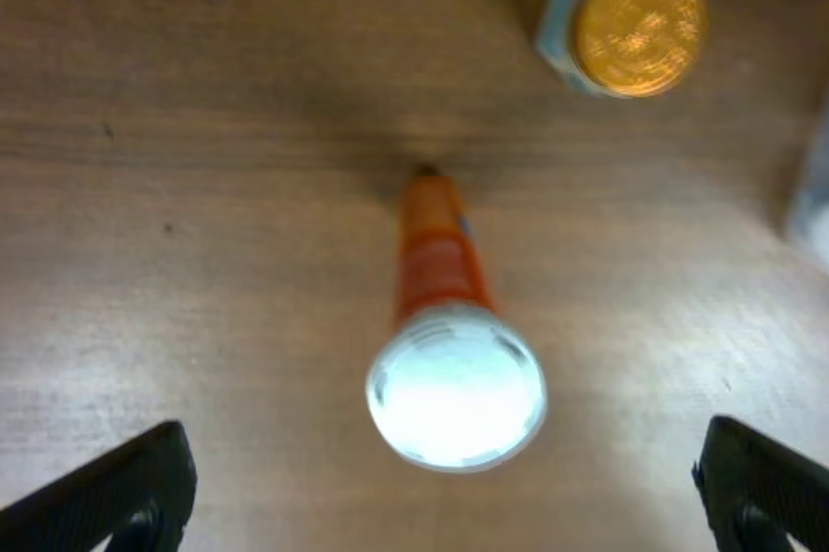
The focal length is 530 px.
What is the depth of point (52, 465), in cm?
26.2
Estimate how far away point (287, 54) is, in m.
0.20
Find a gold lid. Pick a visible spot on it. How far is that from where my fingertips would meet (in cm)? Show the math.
Where the fingertips would meet: at (446, 447), depth ≈ 9.5 cm
Gold lid: at (638, 26), depth ≈ 16.0 cm
Forward = object depth - fingertip depth = 16.0 - 9.5 = 6.5 cm
Right of the fingertips ≈ 5.8 cm
Down from the fingertips ≈ -10.6 cm
Total distance = sqrt(forward^2 + right^2 + down^2) = sqrt(6.5^2 + 5.8^2 + (-10.6)^2) = 13.7 cm
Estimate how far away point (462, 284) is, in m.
0.12
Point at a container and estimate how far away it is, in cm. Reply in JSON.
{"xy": [455, 376], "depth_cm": 9.8}
